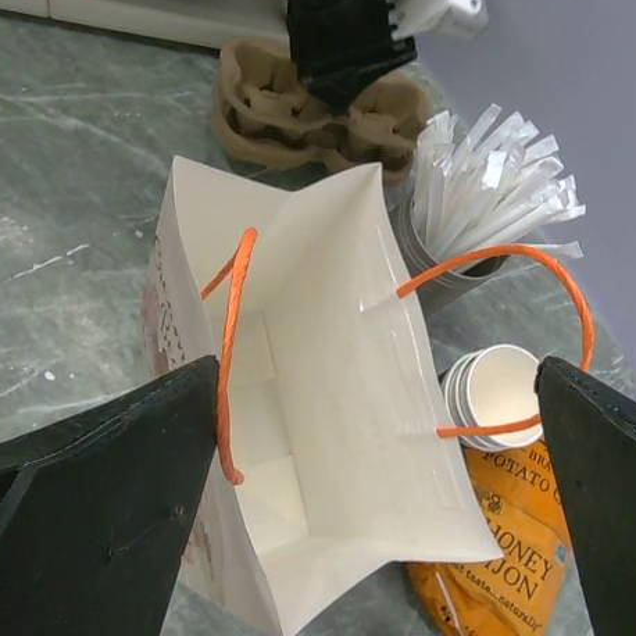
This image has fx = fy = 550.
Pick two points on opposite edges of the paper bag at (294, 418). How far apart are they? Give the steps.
Actual span ~ 19.2 cm
Endpoints: (216, 170), (348, 588)
Span in pixels = sqrt((348 - 216)**2 + (588 - 170)**2) = 438 px
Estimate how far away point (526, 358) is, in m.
0.475
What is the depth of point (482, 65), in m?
0.696
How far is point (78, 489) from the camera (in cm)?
8.3
